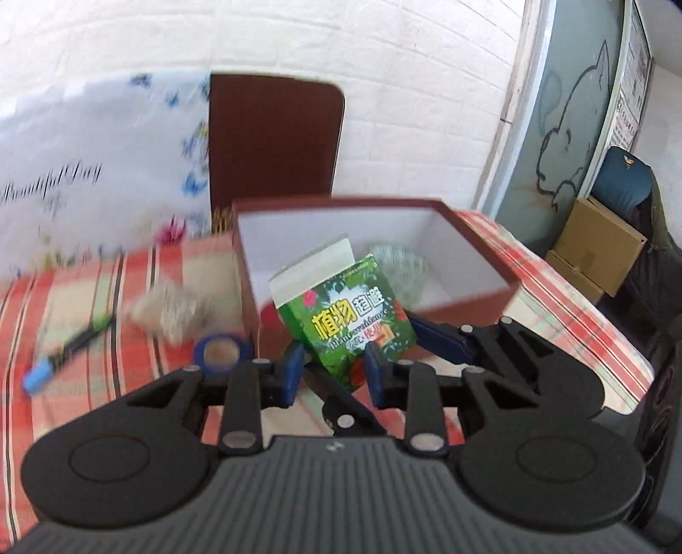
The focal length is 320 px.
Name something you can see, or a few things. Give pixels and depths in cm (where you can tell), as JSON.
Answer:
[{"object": "brown box", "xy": [464, 304], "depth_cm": 27.0}, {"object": "blurred pale bag", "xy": [171, 313], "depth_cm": 28.8}, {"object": "plaid table", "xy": [85, 298], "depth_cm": 30.6}, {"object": "blue tape roll", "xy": [221, 351], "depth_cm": 28.5}, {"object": "marker", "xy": [64, 353], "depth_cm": 23.4}, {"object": "clear bag", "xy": [402, 266]}]

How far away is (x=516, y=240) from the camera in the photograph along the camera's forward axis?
0.624m

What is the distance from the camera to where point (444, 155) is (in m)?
0.648

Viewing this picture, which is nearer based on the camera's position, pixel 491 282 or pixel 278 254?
pixel 491 282

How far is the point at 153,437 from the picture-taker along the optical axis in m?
0.055

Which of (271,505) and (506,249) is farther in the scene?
(506,249)

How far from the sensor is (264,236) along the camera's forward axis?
367 millimetres

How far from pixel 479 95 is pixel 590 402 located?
0.704m

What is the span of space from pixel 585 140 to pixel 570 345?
3.750ft

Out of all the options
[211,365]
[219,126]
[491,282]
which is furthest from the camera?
[219,126]

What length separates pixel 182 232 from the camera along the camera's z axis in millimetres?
438

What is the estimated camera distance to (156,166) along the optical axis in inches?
14.27

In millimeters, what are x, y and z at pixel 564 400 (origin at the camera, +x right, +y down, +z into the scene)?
(115, 62, 117)

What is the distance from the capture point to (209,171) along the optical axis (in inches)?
16.14

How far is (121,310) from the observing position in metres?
0.308

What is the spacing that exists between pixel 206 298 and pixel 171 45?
33.3 cm

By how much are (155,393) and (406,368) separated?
77mm

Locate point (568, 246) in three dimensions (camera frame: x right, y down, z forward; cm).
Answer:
(103.3, -11.9, 110.2)
